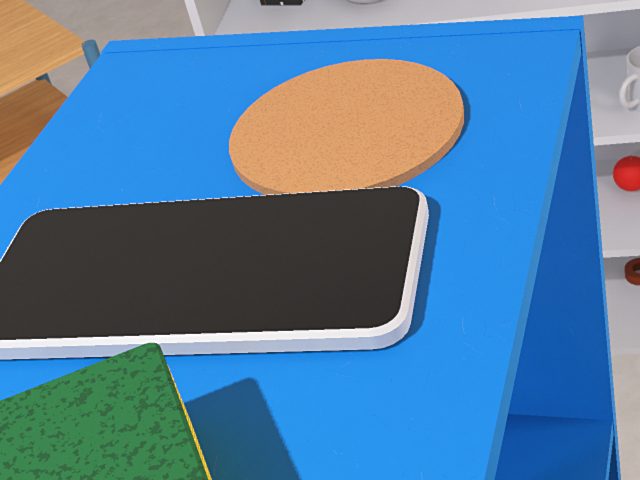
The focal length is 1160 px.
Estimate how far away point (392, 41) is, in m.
0.480
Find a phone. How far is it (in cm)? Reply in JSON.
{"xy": [215, 275], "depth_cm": 36.9}
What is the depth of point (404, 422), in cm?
31.5
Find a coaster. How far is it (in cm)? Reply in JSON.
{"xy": [347, 128], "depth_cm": 42.8}
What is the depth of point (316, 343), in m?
0.340
